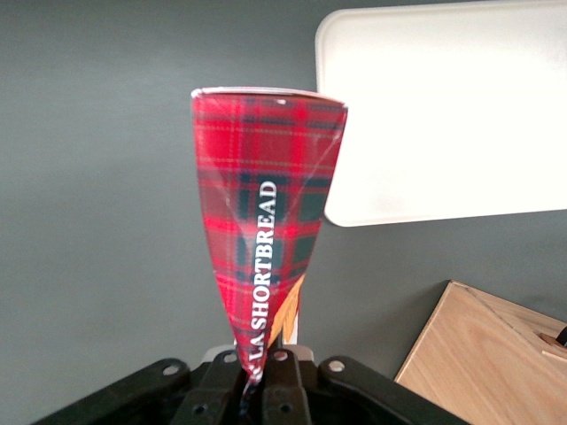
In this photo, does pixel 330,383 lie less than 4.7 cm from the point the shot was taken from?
no
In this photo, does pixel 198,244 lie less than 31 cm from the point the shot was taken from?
no
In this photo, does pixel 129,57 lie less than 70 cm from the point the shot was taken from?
yes
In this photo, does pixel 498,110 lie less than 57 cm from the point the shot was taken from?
yes
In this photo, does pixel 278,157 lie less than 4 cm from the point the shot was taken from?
no
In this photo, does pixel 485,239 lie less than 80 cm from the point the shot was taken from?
yes
